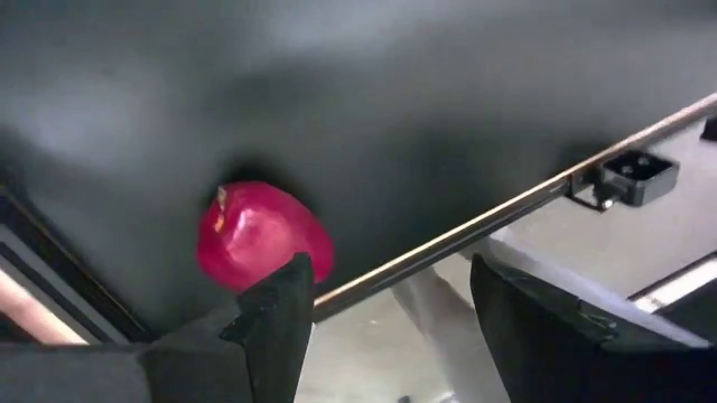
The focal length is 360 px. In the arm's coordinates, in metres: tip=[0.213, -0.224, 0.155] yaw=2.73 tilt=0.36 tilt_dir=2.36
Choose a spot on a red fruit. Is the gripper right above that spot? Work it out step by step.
Red fruit: at (260, 227)
Where the gripper would land: (297, 130)
Error right in the picture ≈ -0.035 m
Error up in the picture ≈ -0.038 m
Picture right, in the arm's axes = (cos(yaw), sin(yaw)) = (cos(2.73), sin(2.73)) = (-0.916, 0.400)
Picture up, in the arm's axes = (-sin(yaw), cos(yaw)) = (-0.400, -0.916)
Move = error right × picture right + error up × picture up = -0.035 × (-0.916, 0.400) + (-0.038) × (-0.400, -0.916) = (0.047, 0.021) m
Goal = tip + move = (0.213, -0.224) + (0.047, 0.021) = (0.260, -0.203) m
Distance to move = √(0.047² + 0.021²) = 0.051 m
Lined up (within 0.02 m)? 0.051 ≥ 0.02, so no
